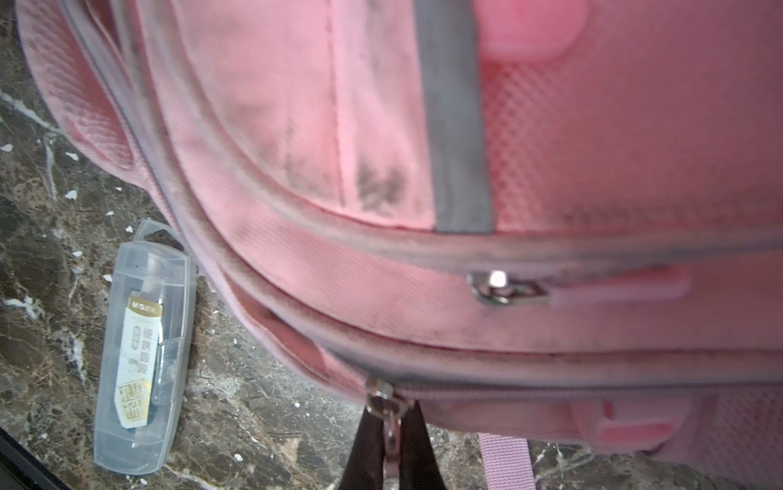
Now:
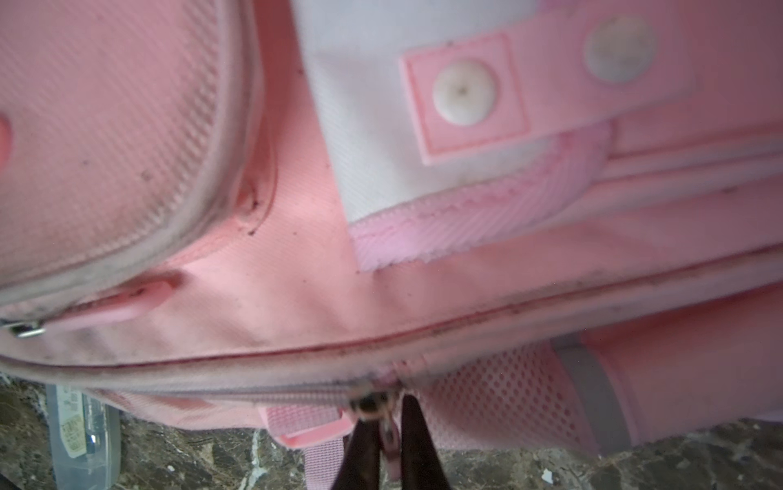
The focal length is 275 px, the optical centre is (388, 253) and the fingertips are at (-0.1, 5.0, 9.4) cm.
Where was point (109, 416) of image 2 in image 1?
[178, 386]
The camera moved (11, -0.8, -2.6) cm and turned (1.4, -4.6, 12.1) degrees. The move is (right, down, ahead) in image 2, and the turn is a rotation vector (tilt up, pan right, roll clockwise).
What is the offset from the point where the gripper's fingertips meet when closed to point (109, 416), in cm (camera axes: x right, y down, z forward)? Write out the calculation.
Match in image 1: (178, 386)
Lens distortion: small
Corrected for the turn = (178, 386) rotated by (-1.4, 4.6, -12.1) degrees = (240, 425)
Parallax in x = 240 - 109 = 131 px
Pixels from centre = 240 - 388 = -148 px
Depth = (focal length × move right - pixels from centre × move ahead) / parallax = (275 × 11 - (-148) × (-2.6)) / 131 = (3025 - 384.8) / 131 = 2640.2 / 131 = 20.2 cm
Right of the camera ≈ -20.6 cm
Down from the camera ≈ 11.2 cm
Offset = (right, down, depth) - fingertips = (-20.6, 11.2, 20.2) - (-0.1, 5.0, 9.4) = (-20.5, 6.2, 10.8) cm
Is that point where the fingertips would close? no
